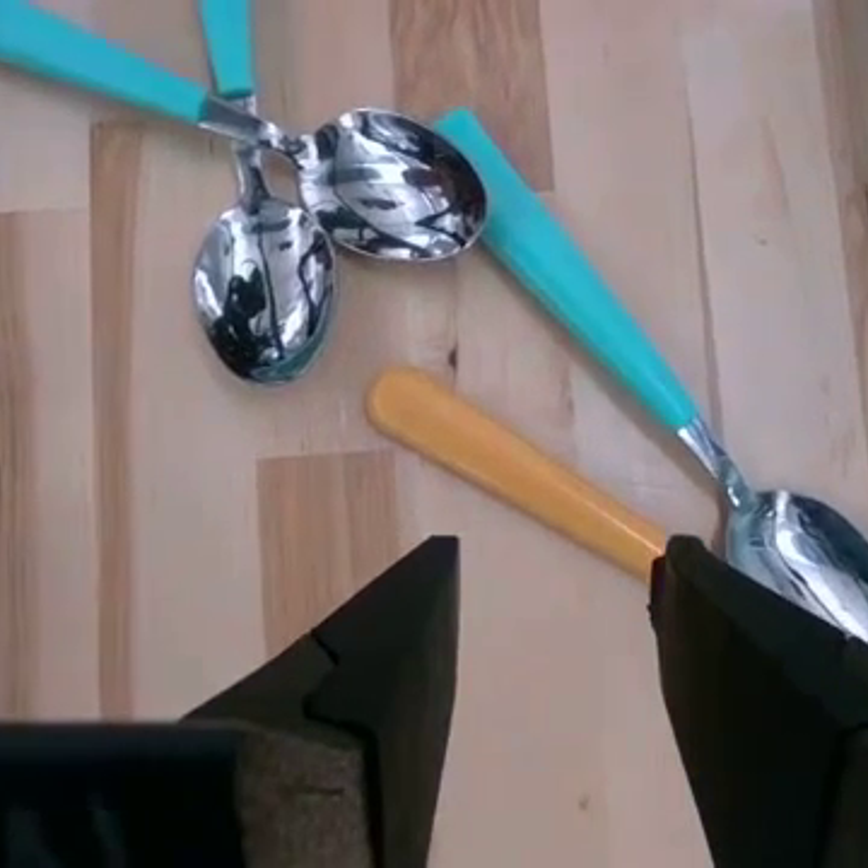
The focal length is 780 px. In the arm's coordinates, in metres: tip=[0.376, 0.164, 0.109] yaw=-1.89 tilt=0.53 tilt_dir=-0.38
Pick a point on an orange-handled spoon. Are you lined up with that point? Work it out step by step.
Orange-handled spoon: at (509, 483)
Going straight down, the gripper lands at: (509, 570)
Error right in the image ≈ 0.000 m
Error up in the image ≈ 0.023 m
Image right, in the arm's axes = (cos(yaw), sin(yaw)) = (cos(-1.89), sin(-1.89)) = (-0.314, -0.949)
Image up, in the arm's axes = (-sin(yaw), cos(yaw)) = (0.949, -0.314)
Move = error right × image right + error up × image up = 0.000 × (-0.314, -0.949) + 0.023 × (0.949, -0.314) = (0.022, -0.007) m
Goal = tip + move = (0.376, 0.164) + (0.022, -0.007) = (0.398, 0.157) m
Length of the move = √(0.022² + (-0.007)²) = 0.023 m
Lined up (within 0.02 m)? 0.023 ≥ 0.02, so no
